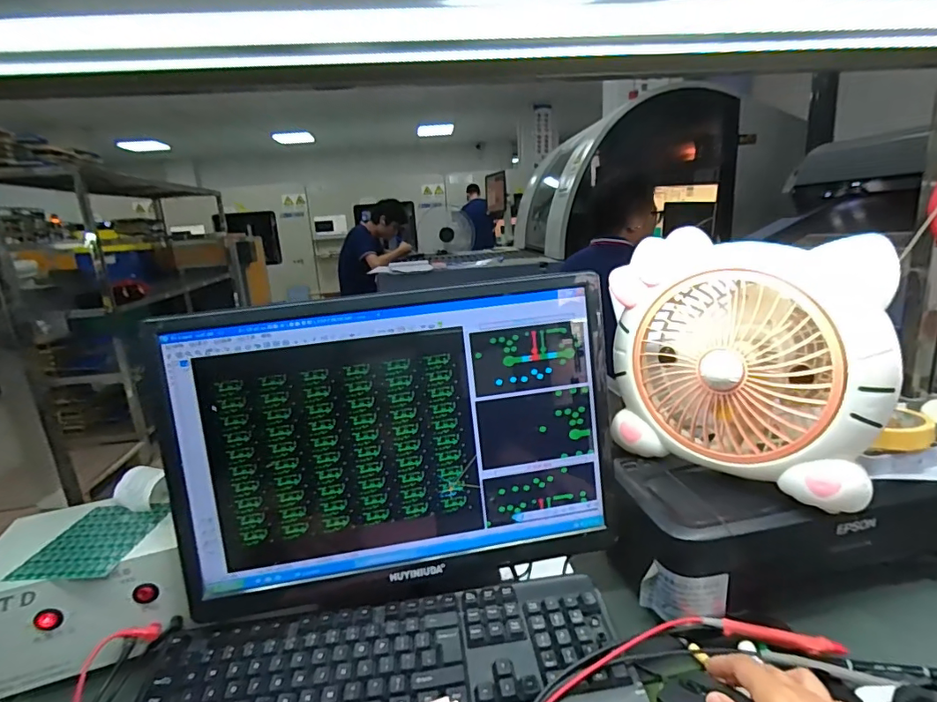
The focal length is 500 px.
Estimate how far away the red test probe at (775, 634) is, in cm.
47.7
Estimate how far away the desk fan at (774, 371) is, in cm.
51.9
